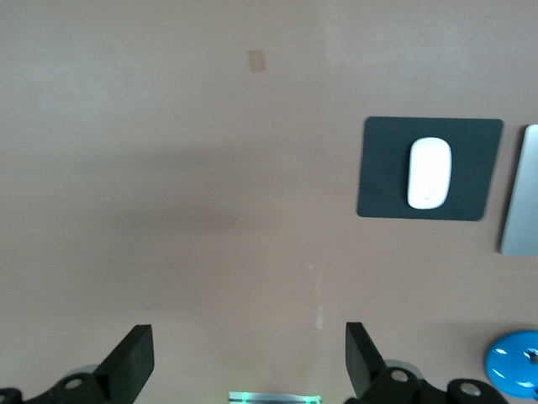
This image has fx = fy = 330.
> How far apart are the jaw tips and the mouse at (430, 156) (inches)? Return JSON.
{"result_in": 17}
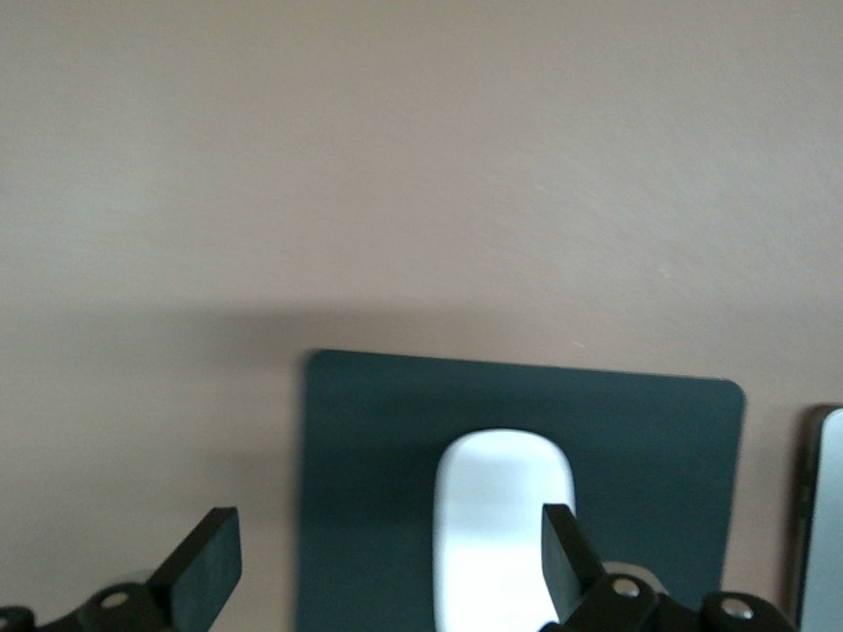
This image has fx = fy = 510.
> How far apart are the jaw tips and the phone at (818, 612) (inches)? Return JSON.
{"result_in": 9}
